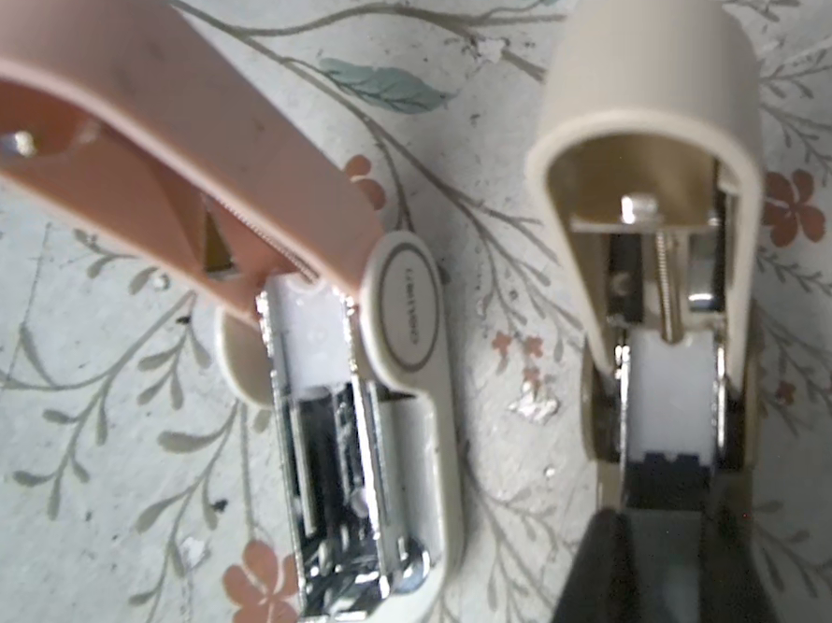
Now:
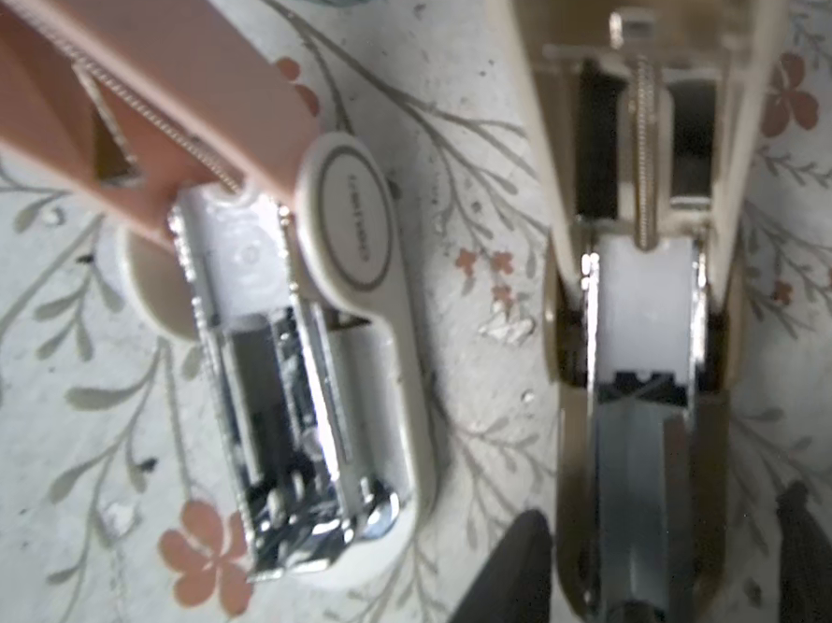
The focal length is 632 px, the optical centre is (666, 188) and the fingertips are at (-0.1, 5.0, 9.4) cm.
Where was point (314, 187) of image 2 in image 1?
[376, 282]
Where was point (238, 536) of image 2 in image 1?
[290, 577]
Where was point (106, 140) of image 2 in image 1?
[215, 242]
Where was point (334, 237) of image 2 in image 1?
[389, 325]
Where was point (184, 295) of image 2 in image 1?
[264, 368]
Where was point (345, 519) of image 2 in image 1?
[383, 573]
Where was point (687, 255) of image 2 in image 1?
[708, 349]
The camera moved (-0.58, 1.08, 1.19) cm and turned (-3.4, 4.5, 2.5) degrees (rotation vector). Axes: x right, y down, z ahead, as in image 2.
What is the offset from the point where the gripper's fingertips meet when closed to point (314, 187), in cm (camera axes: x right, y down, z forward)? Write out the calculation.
Match in image 1: (376, 282)
Lens distortion: small, but non-square pixels can throw off triangulation
Depth by eye ≈ 8.6 cm
Right of the camera = (x − centre x) × depth ÷ focal length = (314 − 666) × 8.6 ÷ 632 = -4.8 cm
Down from the camera = (y − centre y) × depth ÷ focal length = (187 − 188) × 8.6 ÷ 632 = 0.0 cm
Offset = (right, down, depth) − fingertips = (-4.8, 0.0, 8.6) − (-0.1, 5.0, 9.4) = (-4.7, -5.0, -0.8) cm
Is that point where the fingertips would close? no
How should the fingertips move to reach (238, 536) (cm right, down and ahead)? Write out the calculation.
Match in image 1: (290, 577)
Lens distortion: small, but non-square pixels can throw off triangulation
Depth by eye ≈ 10.9 cm
Right of the camera ≈ -7.4 cm
Down from the camera ≈ 5.6 cm
Offset = (right, down, depth) − fingertips = (-7.4, 5.6, 10.9) − (-0.1, 5.0, 9.4) = (-7.3, 0.6, 1.5) cm
Is that point where the fingertips would close? no
